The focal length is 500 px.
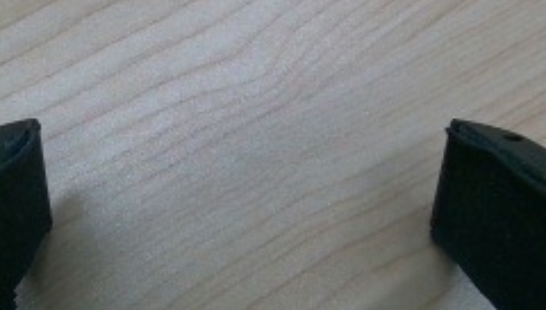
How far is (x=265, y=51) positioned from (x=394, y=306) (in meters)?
0.063

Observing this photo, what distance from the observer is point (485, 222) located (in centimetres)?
8.1

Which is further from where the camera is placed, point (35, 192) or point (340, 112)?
point (340, 112)

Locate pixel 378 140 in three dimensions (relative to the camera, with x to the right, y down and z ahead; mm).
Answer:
(23, -3, 113)

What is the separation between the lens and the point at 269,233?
0.330ft

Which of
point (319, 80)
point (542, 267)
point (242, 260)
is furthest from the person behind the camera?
point (319, 80)

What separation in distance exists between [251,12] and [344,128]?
0.038 m

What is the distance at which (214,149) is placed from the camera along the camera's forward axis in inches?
4.21

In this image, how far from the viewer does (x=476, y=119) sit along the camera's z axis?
0.119 m

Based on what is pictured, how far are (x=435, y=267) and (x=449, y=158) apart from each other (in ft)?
0.086

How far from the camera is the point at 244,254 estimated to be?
9.8 centimetres

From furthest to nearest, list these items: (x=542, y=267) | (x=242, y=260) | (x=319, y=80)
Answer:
1. (x=319, y=80)
2. (x=242, y=260)
3. (x=542, y=267)

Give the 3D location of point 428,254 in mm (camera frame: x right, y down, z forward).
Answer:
(31, 20, 103)

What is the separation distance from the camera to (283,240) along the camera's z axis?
0.329 feet

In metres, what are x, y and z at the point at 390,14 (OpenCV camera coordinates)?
(0.029, -0.035, 0.130)

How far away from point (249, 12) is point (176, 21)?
0.060 feet

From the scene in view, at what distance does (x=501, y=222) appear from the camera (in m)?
0.078

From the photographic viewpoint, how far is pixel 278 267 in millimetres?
98

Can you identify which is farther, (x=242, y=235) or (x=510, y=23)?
(x=510, y=23)

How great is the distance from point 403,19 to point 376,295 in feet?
0.228

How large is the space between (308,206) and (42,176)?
53 millimetres

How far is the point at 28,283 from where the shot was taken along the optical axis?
0.089 metres
